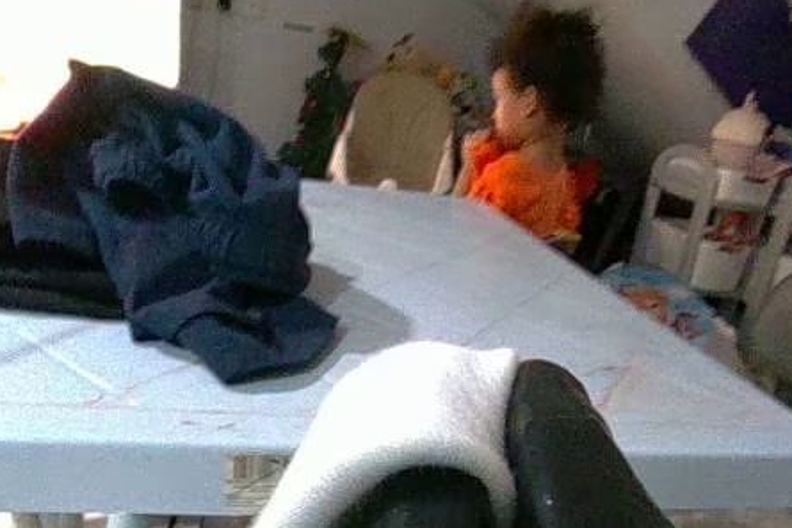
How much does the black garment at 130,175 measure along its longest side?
approx. 25.2 centimetres
